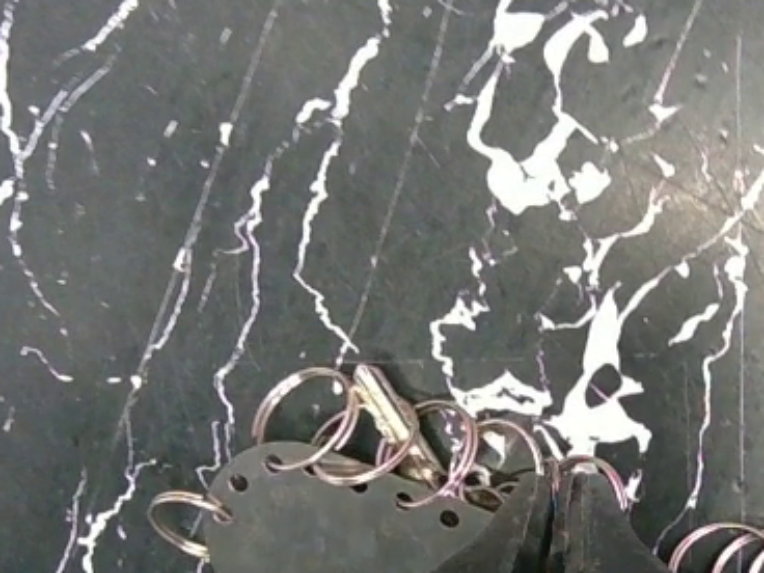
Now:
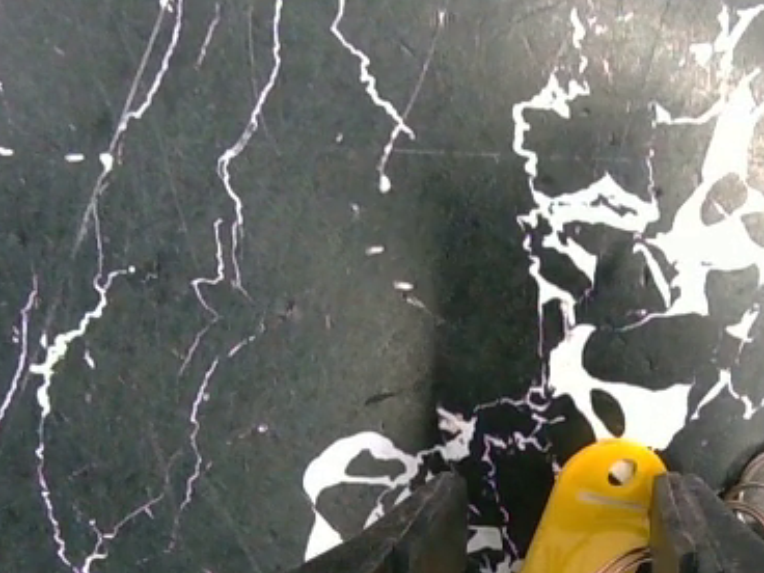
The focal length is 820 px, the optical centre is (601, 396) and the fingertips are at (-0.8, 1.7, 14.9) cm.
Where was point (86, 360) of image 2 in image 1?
[119, 533]
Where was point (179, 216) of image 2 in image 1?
[187, 420]
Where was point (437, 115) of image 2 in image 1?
[374, 334]
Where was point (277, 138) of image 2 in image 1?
[257, 358]
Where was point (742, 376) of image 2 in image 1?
[634, 530]
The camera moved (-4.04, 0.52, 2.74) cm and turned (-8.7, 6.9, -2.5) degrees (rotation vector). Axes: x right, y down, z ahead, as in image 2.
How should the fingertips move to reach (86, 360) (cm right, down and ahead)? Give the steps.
In image 1: (119, 533)
Lens distortion: small
Corrected for the turn = (119, 533) rotated by (8.7, -6.9, 2.5) degrees = (-21, 388)
Parallax in x = -21 - 86 = -107 px
Pixels from centre = -21 - 601 = -622 px
Depth = (focal length × move right - pixels from centre × move ahead) / parallax = (820 × (-4.04) - (-622) × 2.74) / (-107) = (-3312.8 - (-1704.28)) / (-107) = -1608.52 / (-107) = 15.0 cm
Right of the camera ≈ -9.6 cm
Down from the camera ≈ -0.7 cm
From the fingertips = (right, down, depth) - fingertips = (-9.6, -0.7, 15.0) - (-0.8, 1.7, 14.9) = (-8.8, -2.4, 0.1) cm
Between the fingers? no
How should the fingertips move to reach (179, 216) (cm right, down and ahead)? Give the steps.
In image 1: (187, 420)
Lens distortion: small
Corrected for the turn = (187, 420) rotated by (8.7, -6.9, 2.5) degrees = (52, 270)
Parallax in x = 52 - 179 = -127 px
Pixels from centre = 52 - 601 = -549 px
Depth = (focal length × move right - pixels from centre × move ahead) / parallax = (820 × (-4.04) - (-549) × 2.74) / (-127) = (-3312.8 - (-1504.26)) / (-127) = -1808.54 / (-127) = 14.2 cm
Right of the camera = (x - centre x) × depth / focal length = (179 - 601) × 14.2 / 820 = -7.3 cm
Down from the camera = (y - centre y) × depth / focal length = (216 - 396) × 14.2 / 820 = -3.1 cm
From the fingertips = (right, down, depth) - fingertips = (-7.3, -3.1, 14.2) - (-0.8, 1.7, 14.9) = (-6.5, -4.8, -0.7) cm
Between the fingers? no
